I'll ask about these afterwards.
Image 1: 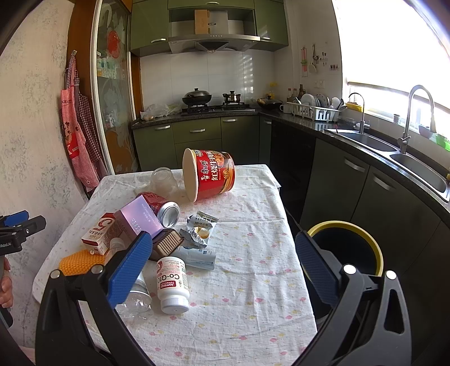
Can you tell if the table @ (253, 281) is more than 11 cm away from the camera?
Yes
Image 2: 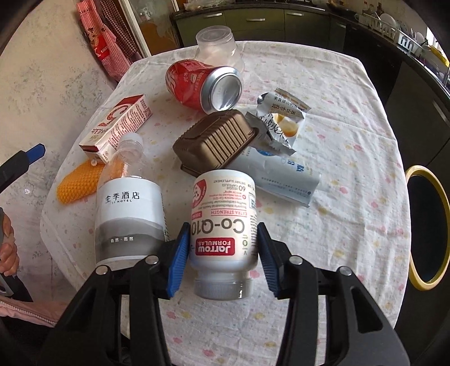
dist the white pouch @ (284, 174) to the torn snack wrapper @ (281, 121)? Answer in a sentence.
My estimate is 6.7 cm.
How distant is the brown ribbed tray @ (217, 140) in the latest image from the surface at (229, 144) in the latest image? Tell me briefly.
approx 1.1 cm
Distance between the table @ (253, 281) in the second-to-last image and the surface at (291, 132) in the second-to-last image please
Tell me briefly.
Just about 109.6 cm.
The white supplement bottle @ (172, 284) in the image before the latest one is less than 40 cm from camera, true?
Yes
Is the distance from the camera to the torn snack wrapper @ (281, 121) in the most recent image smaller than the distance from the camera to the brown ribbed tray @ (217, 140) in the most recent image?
No
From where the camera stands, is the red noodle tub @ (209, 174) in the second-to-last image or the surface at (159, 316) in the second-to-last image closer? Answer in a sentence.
The nearer one is the surface at (159, 316) in the second-to-last image.
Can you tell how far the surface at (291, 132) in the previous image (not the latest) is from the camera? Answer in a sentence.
The camera is 110.3 cm from the surface at (291, 132) in the previous image (not the latest).
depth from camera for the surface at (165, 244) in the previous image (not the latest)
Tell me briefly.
Close to 26.2 cm.
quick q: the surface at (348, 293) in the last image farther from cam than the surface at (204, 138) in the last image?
No
